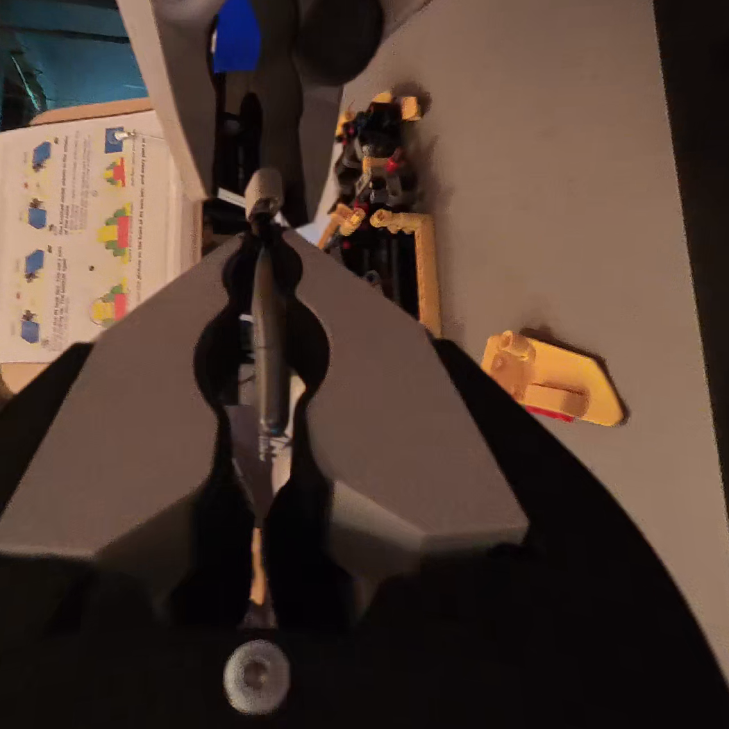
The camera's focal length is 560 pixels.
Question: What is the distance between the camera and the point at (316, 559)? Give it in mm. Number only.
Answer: 230

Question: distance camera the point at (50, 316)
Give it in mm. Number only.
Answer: 577

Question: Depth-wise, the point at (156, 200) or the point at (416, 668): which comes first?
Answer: point at (416, 668)

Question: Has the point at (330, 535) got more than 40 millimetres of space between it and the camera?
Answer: Yes

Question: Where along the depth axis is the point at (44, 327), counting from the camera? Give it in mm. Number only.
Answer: 577

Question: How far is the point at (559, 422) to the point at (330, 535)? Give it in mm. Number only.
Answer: 149

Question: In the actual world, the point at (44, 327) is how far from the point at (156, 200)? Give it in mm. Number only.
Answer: 192

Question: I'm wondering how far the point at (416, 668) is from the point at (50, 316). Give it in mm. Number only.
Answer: 638

